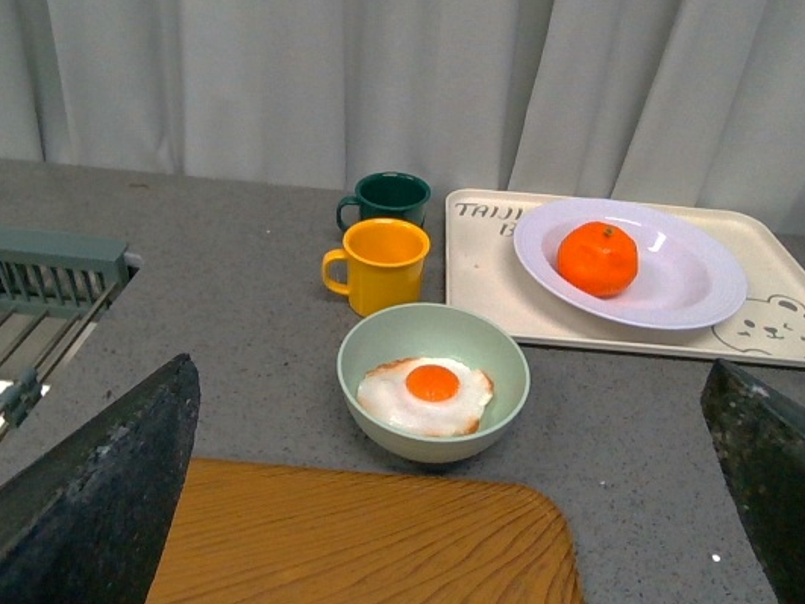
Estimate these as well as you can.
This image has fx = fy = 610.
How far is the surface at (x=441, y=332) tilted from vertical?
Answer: 26 deg
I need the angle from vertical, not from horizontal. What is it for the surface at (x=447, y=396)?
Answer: 83 deg
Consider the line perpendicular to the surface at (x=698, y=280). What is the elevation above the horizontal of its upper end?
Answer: 59 deg
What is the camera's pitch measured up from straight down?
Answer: 53 deg
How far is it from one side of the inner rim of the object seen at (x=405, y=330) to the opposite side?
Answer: 12.9cm
